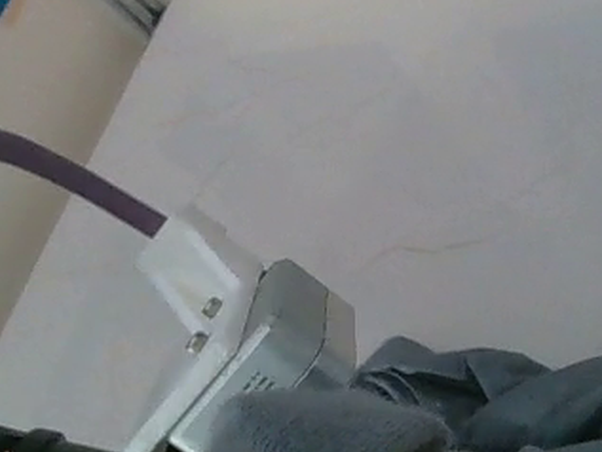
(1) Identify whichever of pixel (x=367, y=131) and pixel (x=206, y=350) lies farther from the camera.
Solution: Pixel (x=367, y=131)
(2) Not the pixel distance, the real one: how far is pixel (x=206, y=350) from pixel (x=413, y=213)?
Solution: Roughly 358 mm
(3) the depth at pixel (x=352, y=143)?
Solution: Roughly 575 mm
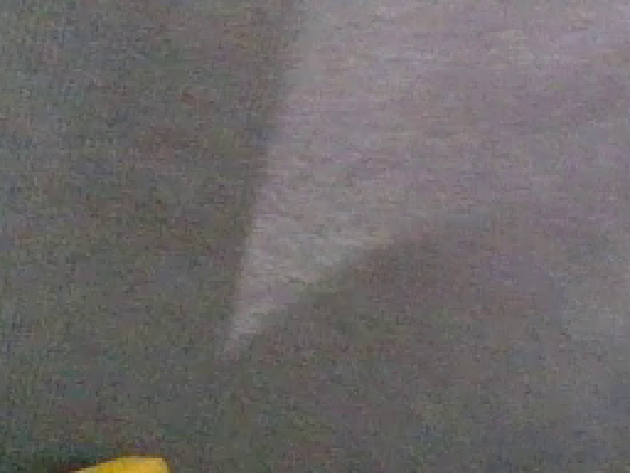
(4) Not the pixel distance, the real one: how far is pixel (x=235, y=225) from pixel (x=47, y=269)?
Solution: Roughly 17 mm
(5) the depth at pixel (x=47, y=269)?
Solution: Roughly 87 mm
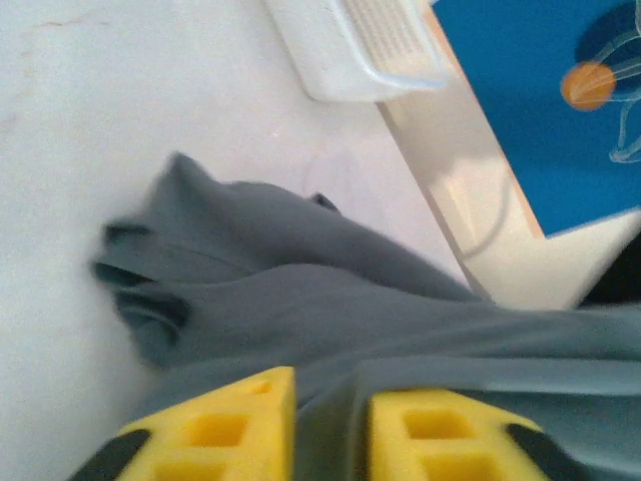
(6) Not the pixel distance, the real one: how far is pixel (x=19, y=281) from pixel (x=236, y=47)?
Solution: Roughly 331 mm
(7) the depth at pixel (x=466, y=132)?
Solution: Roughly 645 mm
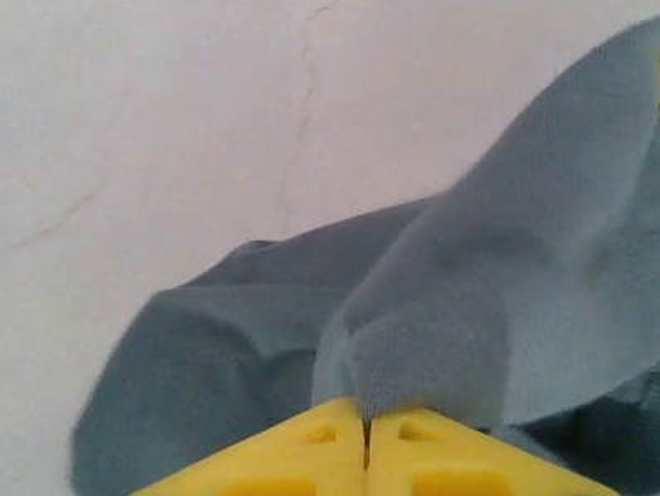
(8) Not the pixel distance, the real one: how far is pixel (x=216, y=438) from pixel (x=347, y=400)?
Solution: Roughly 207 mm
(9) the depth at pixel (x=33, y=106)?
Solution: Roughly 396 mm
